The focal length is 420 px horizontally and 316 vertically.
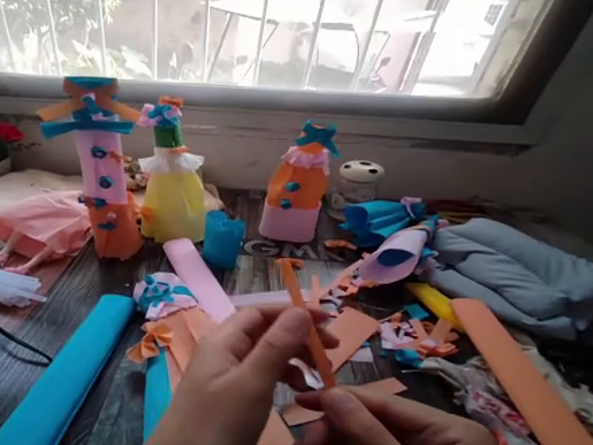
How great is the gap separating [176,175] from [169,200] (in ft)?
0.159

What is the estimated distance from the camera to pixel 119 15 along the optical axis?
11.712 ft

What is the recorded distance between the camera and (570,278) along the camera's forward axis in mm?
568

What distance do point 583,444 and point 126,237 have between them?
50.5 centimetres

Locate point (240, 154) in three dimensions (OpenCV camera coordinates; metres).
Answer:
(-0.115, -0.177, 0.823)

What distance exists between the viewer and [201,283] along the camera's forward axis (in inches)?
19.76

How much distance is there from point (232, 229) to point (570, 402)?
1.254ft

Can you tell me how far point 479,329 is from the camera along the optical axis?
47.1 cm

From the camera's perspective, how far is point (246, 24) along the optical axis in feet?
9.729

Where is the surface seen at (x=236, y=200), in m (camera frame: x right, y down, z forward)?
(-0.113, -0.054, 0.761)

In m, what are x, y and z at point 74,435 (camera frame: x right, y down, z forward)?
(-0.176, 0.227, 0.302)

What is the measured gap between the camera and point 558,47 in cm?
72.2

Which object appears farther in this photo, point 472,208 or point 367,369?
point 472,208

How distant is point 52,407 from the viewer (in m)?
0.309

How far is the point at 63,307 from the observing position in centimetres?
43.1

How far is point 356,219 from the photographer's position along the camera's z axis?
0.659 meters

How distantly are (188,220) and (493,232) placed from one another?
41.3 centimetres

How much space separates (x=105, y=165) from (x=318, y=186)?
11.55 inches

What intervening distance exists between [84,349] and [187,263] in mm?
203
